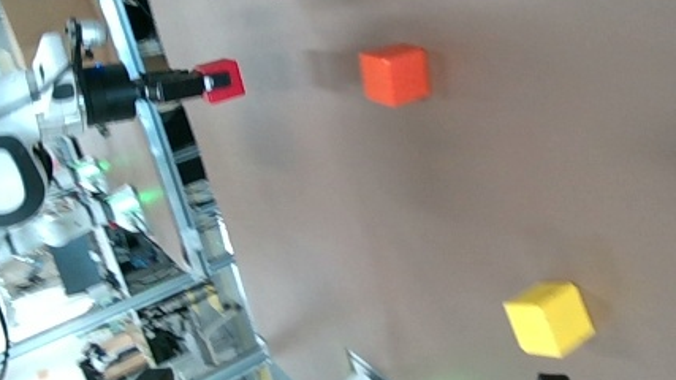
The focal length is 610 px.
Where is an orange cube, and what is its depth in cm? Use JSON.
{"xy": [394, 72], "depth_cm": 61.0}
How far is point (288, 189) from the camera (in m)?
1.083
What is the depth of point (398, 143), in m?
0.726
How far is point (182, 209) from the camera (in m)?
2.156
